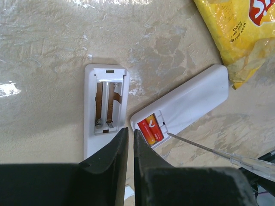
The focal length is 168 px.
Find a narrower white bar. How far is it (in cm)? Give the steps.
Pixel: (90, 107)
Edges: (84, 111), (126, 112)
Span in pixels = √((126 - 84)² + (112 - 111)²) = 42 px
Physical span ≈ 3.7 cm
Depth = focal length × physical span / span in pixels = 168 × 3.7 / 42 = 14.8 cm
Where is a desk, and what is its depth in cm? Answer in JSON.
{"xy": [51, 43], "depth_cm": 12.6}
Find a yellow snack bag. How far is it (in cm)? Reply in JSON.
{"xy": [232, 34], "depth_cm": 17.4}
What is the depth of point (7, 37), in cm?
11.3
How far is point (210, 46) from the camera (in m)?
0.196
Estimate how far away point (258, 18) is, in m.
0.181
